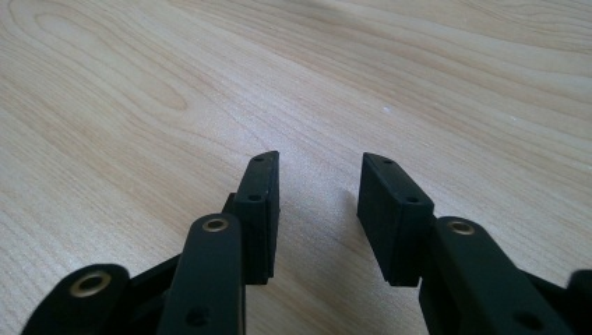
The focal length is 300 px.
Query: What's the range from the camera to the point at 129,254, in inches?
Result: 4
Query: Could you estimate how far the point at 541,49 is from the camera, in inches?
Result: 6
Query: Camera-to-point at 401,257 range, in inches?
Result: 3
